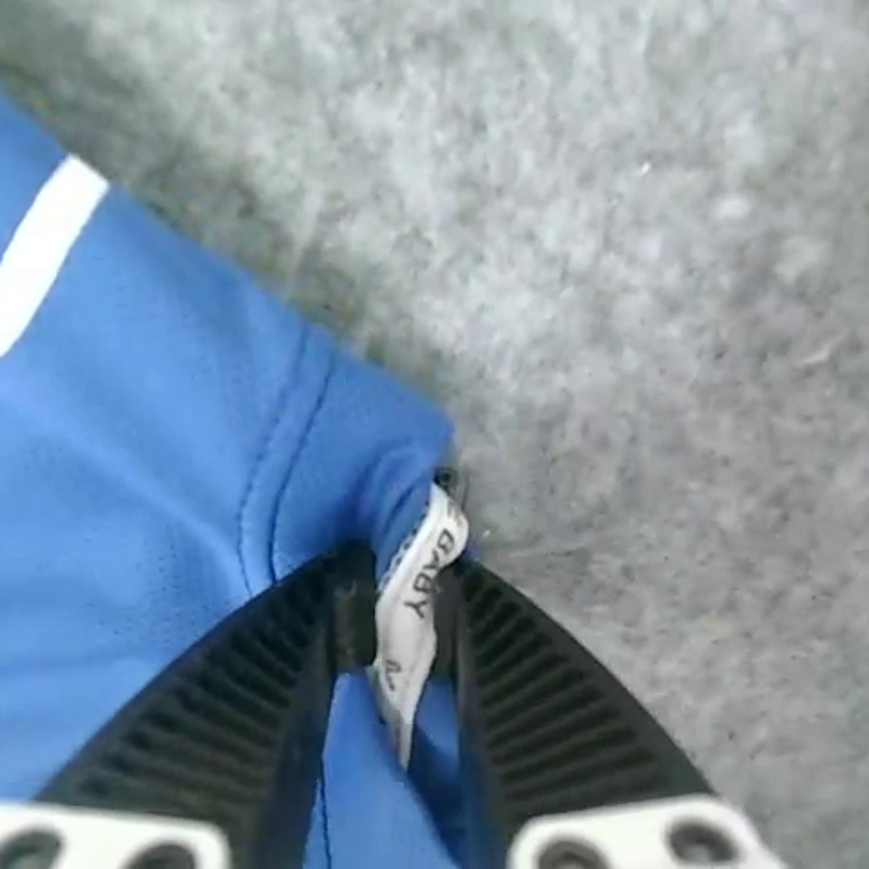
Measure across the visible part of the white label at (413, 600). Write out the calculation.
True size ≈ 3.7 cm
Edge pixels: (383, 716), (443, 489)
Size in the image = sqrt((443 - 383)^2 + (716 - 489)^2) = 235 px
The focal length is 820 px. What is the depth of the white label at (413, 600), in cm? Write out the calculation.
Distance = focal length * true size / size in the image = 820 * 3.7 / 235 = 12.9 cm
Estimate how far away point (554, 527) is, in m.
0.13
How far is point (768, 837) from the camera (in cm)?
15.7
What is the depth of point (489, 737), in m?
0.09
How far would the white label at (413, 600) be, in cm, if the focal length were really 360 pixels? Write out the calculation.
Distance = focal length * true size / size in the image = 360 * 3.7 / 235 = 5.7 cm
